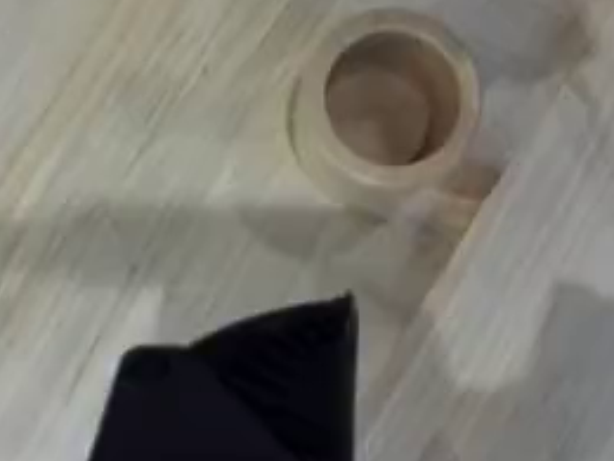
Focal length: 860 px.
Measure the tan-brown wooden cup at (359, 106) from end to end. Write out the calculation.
Physical size ~ 5.9 cm
Edges: (294, 94), (475, 129)
Apparent size = sqrt((475 - 294)**2 + (129 - 94)**2) = 184 px
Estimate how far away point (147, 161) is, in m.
0.322
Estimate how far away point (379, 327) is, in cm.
32.8
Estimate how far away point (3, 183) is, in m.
0.316
